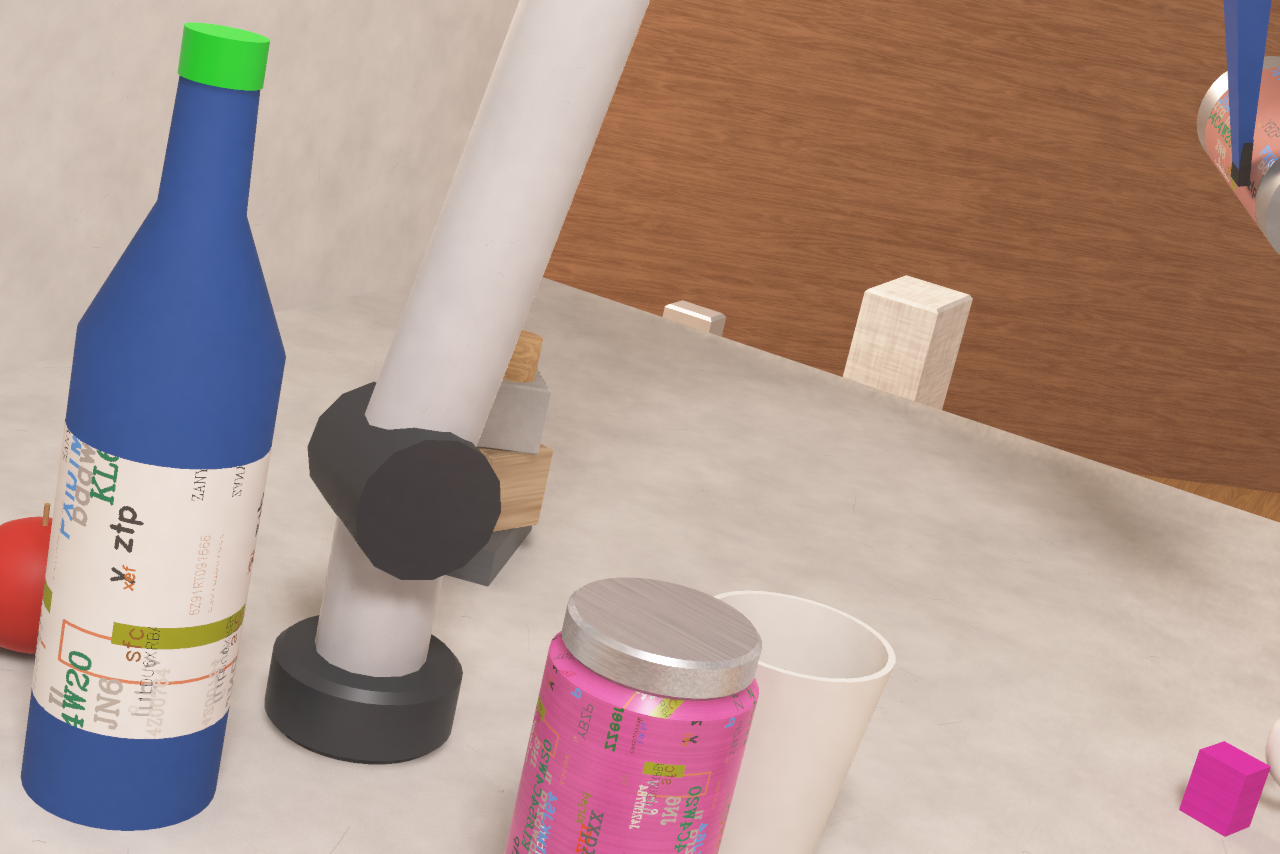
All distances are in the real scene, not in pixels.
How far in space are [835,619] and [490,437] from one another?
0.907 feet

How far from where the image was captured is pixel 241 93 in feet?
2.12

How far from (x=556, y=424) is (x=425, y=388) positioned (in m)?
0.54

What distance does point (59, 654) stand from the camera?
0.69m

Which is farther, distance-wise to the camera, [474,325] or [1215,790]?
[1215,790]

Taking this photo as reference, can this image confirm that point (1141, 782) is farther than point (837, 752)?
Yes

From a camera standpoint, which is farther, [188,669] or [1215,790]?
[1215,790]

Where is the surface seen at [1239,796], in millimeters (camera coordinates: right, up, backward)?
(291, -180, -894)

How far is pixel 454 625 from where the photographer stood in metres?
0.94

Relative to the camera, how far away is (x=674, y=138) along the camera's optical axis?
389.2 cm

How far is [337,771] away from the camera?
78.0 cm

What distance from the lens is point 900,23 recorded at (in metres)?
3.92

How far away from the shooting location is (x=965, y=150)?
13.302ft

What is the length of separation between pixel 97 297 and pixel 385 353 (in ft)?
2.29

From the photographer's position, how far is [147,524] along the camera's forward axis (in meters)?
0.66

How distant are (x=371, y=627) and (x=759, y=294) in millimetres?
3318

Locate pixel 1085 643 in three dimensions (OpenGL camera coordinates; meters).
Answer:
(0.268, -0.130, -1.109)

